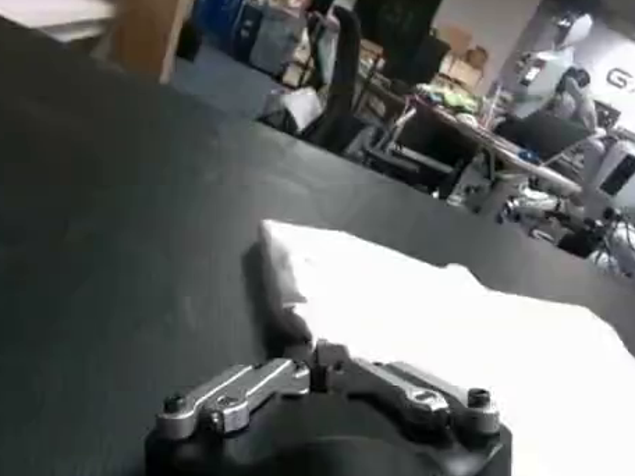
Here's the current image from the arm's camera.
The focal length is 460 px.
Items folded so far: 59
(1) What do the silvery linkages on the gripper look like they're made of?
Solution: Metal
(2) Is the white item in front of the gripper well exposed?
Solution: No, much of it is overexposed, so its surface detail is washed out.
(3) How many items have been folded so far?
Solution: So far, 59 items have been folded.
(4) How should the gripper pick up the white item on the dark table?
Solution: Gently pinch a raised edge
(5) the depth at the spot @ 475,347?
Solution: Approximately 0.266 m
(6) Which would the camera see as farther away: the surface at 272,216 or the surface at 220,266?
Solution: The surface at 272,216
